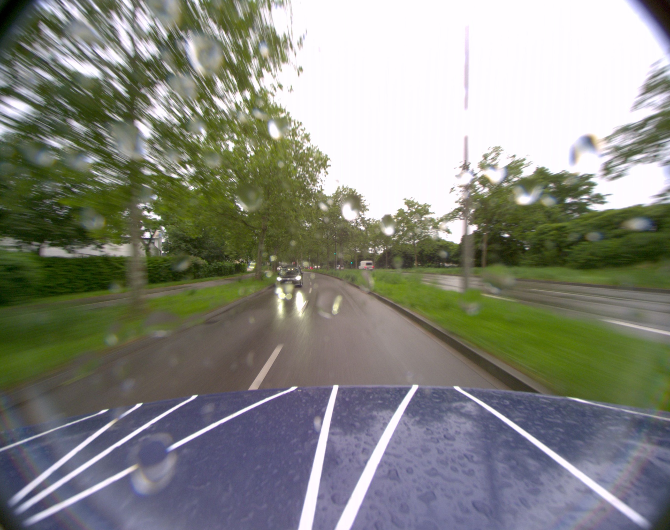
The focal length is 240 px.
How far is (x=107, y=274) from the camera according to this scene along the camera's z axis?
1623 cm

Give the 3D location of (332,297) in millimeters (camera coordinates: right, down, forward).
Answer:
(-189, 1501, 11718)

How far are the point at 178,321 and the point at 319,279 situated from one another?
19264 millimetres

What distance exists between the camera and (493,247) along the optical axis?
3161cm

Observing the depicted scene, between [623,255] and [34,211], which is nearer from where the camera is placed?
[34,211]

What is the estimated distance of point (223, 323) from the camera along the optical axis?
7.54m

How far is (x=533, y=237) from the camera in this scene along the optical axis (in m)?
26.9

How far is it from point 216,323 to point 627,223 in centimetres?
3280

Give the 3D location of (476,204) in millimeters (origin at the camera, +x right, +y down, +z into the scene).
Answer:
(12966, -5859, 21766)

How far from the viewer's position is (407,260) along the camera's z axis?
189 ft

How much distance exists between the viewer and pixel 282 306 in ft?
32.6

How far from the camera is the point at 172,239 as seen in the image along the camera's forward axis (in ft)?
104

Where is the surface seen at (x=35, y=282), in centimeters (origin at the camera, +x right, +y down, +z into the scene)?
(-1303, 67, 1018)

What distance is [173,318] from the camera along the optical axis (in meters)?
7.23

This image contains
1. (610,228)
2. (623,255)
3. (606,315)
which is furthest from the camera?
(610,228)

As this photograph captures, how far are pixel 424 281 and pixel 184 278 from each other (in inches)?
989

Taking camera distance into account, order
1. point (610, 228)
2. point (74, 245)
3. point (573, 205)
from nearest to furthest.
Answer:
point (74, 245), point (610, 228), point (573, 205)

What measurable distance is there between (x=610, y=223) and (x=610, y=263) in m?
4.49

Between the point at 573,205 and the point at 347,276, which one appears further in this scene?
the point at 573,205

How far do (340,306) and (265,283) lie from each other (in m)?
11.9

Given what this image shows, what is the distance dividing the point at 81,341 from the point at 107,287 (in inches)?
608

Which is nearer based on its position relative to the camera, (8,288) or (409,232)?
(8,288)

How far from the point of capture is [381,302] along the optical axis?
9.28 m
